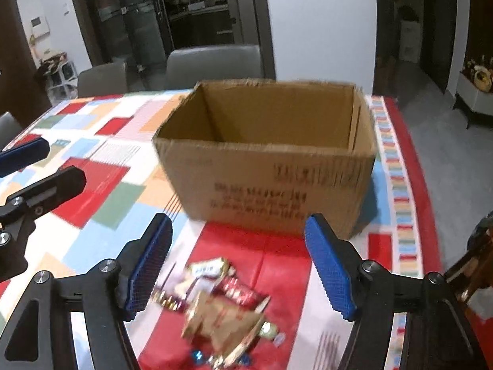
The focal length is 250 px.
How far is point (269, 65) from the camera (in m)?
1.401
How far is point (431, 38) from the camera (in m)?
2.111
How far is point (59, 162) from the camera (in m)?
0.547
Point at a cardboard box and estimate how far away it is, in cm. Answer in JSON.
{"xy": [253, 155], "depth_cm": 22.5}
